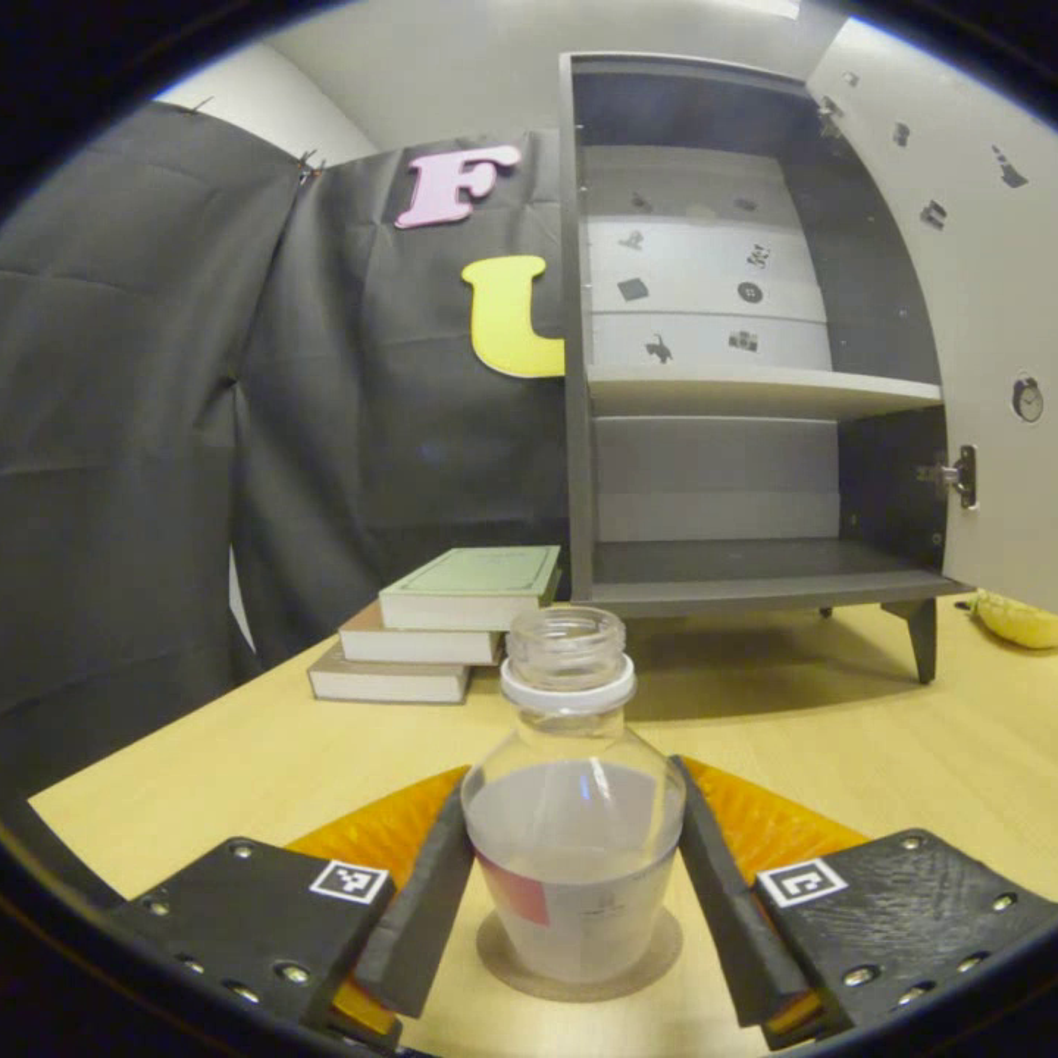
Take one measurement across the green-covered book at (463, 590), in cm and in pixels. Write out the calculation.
True size ≈ 19.0 cm
Edge pixels: (380, 593), (554, 587)
Size in the image = √((554 − 380)² + (593 − 587)²) = 174 px
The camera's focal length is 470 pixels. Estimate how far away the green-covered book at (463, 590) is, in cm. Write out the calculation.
Distance from the camera = focal length × true size / size in the image = 470 × 19.0 / 174 = 51.3 cm
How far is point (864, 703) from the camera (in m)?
0.390
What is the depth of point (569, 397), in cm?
36.3
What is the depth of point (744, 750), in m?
0.347
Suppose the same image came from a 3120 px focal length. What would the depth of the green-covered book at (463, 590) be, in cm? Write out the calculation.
Distance from the camera = focal length × true size / size in the image = 3120 × 19.0 / 174 = 340.7 cm
